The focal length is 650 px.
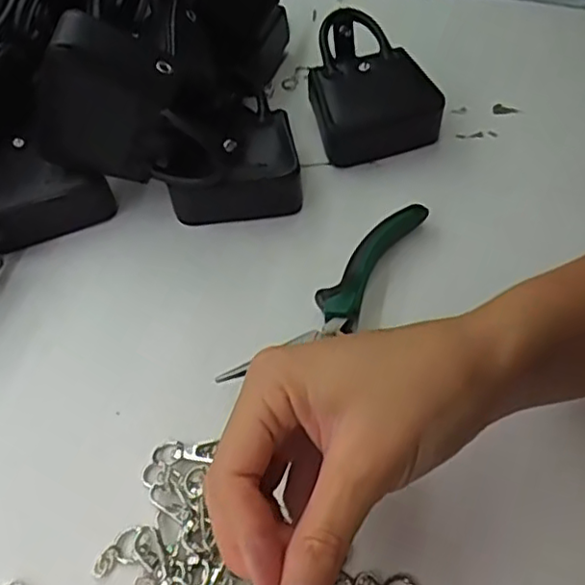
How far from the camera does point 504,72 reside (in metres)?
0.573

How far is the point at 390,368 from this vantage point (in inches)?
8.64

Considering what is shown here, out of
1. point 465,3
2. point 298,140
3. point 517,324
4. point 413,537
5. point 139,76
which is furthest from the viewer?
point 465,3

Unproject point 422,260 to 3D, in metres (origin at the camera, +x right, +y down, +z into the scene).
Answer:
(0.080, -0.020, 0.392)

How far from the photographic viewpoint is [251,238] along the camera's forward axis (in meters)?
0.392

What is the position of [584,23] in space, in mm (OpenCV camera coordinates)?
(236, -217, 509)

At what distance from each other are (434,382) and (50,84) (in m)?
0.245

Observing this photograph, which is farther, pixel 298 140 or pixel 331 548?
pixel 298 140

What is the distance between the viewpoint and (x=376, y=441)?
0.689 ft

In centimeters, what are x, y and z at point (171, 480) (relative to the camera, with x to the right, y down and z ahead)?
(-5.5, 8.6, 30.2)

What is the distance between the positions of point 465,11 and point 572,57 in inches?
4.01

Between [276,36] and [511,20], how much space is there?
0.208 metres

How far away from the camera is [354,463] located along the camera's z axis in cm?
21.0

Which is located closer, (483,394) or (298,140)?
(483,394)

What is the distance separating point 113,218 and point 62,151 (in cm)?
5.3

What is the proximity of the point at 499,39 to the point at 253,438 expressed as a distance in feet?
1.504

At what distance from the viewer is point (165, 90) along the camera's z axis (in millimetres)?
337

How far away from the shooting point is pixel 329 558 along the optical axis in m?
0.209

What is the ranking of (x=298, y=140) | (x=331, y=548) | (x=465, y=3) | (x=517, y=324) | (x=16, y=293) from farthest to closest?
(x=465, y=3) > (x=298, y=140) > (x=16, y=293) > (x=517, y=324) > (x=331, y=548)

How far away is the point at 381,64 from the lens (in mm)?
418

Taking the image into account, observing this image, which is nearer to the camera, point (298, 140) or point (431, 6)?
point (298, 140)

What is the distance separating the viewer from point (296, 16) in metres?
0.520

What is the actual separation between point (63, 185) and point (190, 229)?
0.246ft
